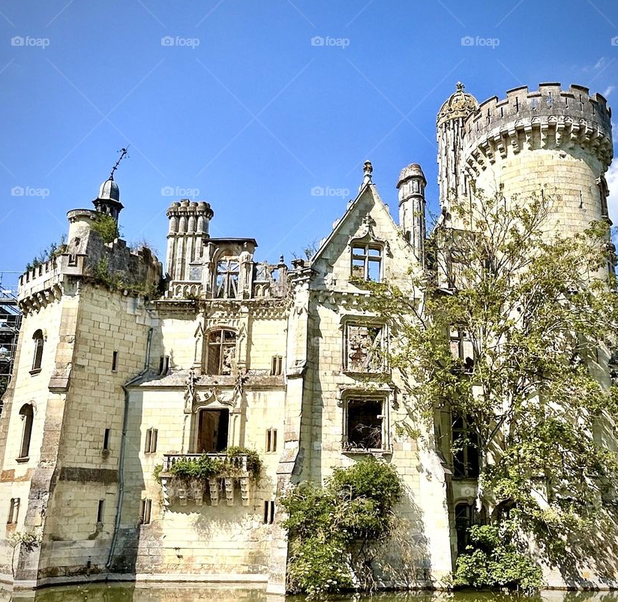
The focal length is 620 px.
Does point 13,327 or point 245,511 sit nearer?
point 245,511

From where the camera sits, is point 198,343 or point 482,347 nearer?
point 482,347

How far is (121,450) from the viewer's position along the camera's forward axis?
26123 millimetres

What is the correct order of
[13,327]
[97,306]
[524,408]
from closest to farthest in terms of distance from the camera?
[524,408]
[97,306]
[13,327]

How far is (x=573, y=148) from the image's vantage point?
27622 mm

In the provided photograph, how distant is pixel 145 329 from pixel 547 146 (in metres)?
19.9

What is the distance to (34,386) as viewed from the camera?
86.8ft

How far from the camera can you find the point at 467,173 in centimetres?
3024

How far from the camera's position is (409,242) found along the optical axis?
89.3 feet

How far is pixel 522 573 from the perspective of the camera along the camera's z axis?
70.3 feet

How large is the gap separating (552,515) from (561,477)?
2184 mm

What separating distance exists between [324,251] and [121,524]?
550 inches

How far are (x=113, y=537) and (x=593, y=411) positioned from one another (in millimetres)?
19229

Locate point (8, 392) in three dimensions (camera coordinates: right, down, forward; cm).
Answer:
(-1356, 412, 2783)

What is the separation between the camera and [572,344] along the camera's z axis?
24.0 m

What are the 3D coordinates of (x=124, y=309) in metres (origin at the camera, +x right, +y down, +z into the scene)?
(-8.33, 0.40, 27.92)

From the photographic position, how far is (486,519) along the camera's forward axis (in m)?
23.8

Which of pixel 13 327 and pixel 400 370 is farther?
pixel 13 327

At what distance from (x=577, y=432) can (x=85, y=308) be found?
67.7 feet

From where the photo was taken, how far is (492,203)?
25.4 m

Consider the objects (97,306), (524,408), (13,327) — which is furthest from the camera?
(13,327)

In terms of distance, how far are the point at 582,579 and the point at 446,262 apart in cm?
1328

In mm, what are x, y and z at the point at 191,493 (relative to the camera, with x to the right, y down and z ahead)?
(-4716, 7734, 24564)
